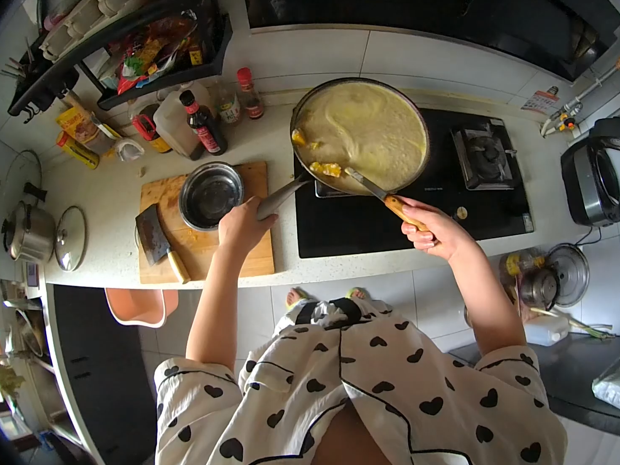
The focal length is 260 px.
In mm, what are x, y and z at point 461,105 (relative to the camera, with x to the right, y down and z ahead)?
(499, -427, 683)

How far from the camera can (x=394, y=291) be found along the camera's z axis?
1290mm

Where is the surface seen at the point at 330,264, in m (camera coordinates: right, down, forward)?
(0.050, 0.078, 0.627)

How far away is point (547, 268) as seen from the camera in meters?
0.893

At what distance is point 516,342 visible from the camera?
0.886ft

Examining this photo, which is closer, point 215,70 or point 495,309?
point 495,309

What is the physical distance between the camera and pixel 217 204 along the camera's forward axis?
64.1 centimetres

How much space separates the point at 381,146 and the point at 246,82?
14.23 inches

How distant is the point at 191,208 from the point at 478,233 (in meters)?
0.799

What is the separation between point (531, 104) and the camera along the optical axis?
0.596 m

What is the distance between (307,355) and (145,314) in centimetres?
74.2

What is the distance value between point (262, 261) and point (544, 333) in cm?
123.5

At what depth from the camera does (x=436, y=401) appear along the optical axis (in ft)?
0.625

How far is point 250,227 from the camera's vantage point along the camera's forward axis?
417mm

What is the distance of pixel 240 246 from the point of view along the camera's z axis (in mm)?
389

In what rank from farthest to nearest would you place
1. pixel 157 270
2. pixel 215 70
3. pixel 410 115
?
pixel 157 270
pixel 410 115
pixel 215 70

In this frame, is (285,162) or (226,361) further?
(285,162)

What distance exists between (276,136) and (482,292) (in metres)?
0.635

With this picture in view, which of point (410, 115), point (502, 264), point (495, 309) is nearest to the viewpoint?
point (495, 309)

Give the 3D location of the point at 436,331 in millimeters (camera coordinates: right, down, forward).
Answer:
(682, 555, 1232)

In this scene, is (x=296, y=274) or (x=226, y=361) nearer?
(x=226, y=361)

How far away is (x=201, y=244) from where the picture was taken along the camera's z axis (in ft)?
2.071

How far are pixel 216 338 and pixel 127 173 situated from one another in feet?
2.134
